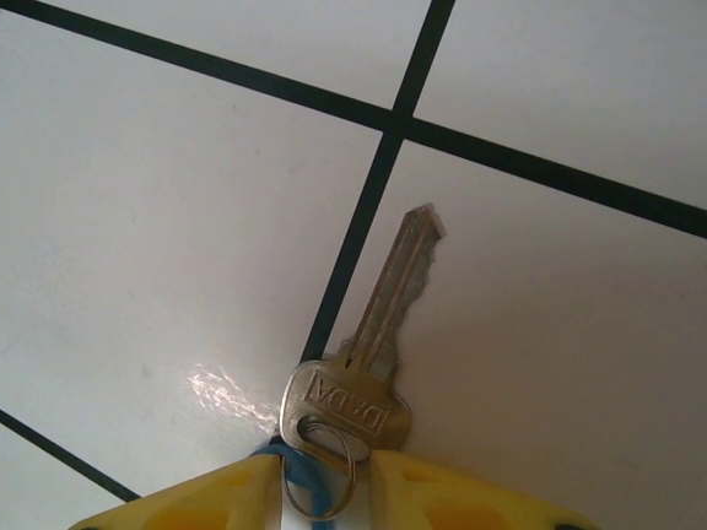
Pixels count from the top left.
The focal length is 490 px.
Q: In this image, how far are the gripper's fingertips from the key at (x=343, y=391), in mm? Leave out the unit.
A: 17
